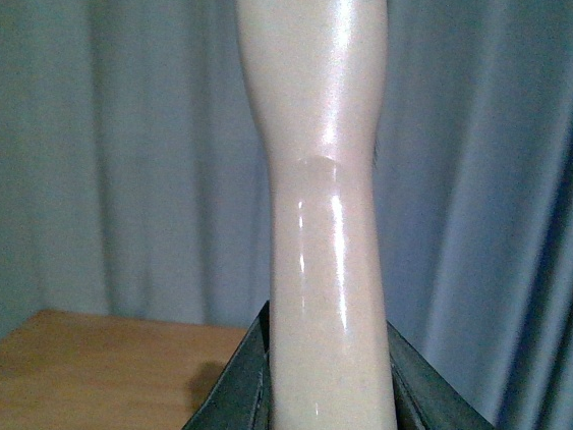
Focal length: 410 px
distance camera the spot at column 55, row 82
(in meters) Roughly 0.630 m from the viewpoint.
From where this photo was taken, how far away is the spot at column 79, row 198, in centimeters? Around 67.9 cm.
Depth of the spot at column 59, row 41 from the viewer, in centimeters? That's 61.5 cm.
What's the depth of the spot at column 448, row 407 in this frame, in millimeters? The camera is 70 mm from the spot at column 448, row 407.
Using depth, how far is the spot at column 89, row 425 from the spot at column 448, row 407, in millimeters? It's about 568 mm.
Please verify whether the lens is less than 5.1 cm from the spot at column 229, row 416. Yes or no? no
